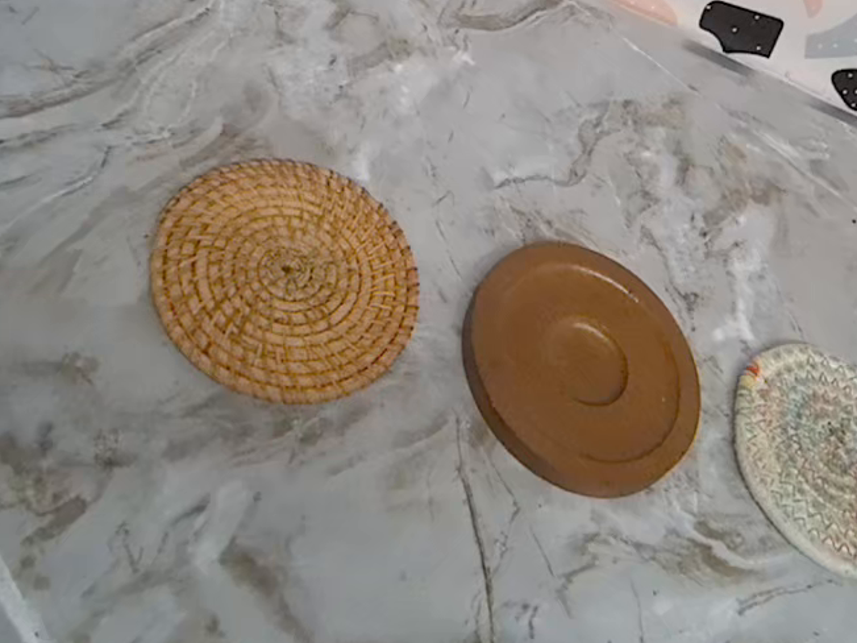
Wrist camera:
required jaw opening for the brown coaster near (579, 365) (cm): 11
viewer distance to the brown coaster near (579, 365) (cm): 39
